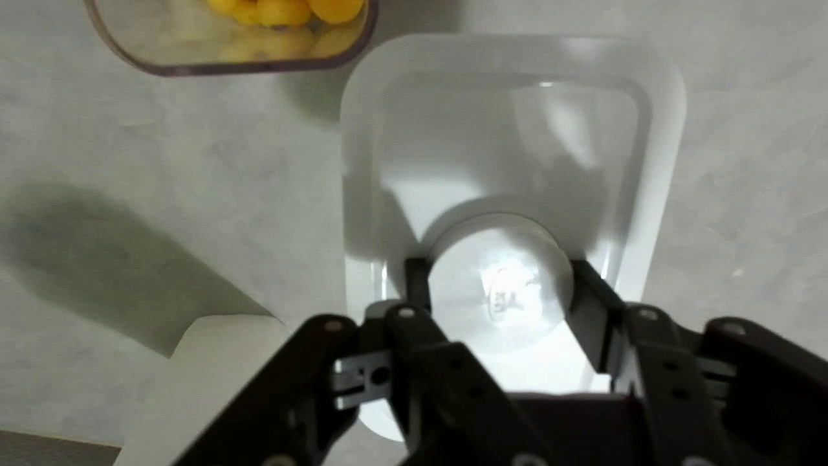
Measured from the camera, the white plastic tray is 0.15 metres away.
